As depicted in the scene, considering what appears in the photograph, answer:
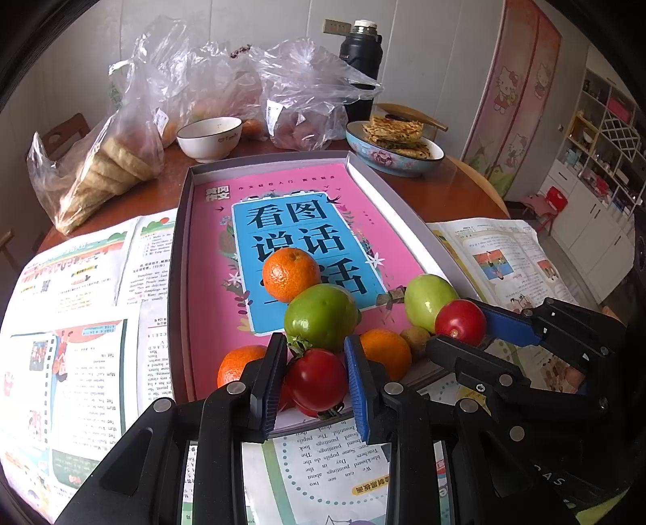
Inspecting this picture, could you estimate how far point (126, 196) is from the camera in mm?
288

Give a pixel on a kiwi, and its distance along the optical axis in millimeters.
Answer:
(415,337), 157 millimeters

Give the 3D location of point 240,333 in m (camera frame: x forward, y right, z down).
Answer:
(0.170, -0.056, 0.041)

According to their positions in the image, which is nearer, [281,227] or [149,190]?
[281,227]

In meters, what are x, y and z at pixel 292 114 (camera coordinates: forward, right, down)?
(0.339, -0.041, -0.260)

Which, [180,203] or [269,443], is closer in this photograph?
[269,443]

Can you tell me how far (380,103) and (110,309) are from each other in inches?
51.14

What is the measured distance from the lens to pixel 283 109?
1.097 feet

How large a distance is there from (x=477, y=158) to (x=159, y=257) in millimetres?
1937

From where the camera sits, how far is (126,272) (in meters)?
0.203

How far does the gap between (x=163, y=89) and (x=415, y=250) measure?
0.446 metres

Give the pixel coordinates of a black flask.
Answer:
(361, 60)

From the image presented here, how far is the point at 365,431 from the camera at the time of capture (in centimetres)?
6.9

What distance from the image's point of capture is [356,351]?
0.342ft

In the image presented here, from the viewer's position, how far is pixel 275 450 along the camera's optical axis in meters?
0.128

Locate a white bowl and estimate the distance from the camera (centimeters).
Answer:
(209, 137), 30.3 centimeters

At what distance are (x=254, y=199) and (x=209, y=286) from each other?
5.11 inches

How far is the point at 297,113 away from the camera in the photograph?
336 mm

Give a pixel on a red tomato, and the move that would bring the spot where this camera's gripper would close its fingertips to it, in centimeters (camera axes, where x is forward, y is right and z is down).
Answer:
(317, 381), offset (-3.0, 0.0, 1.0)

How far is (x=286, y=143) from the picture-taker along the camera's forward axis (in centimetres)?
38.3

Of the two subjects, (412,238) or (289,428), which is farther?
(412,238)

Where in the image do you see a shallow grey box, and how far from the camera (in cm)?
(180,250), 19.2 cm
